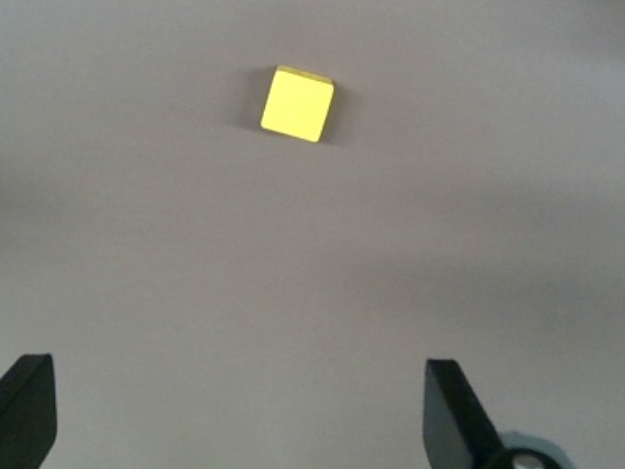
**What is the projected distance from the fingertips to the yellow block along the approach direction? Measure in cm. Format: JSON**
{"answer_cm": 36.0}

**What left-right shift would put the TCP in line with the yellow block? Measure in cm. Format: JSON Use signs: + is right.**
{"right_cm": 2.5}

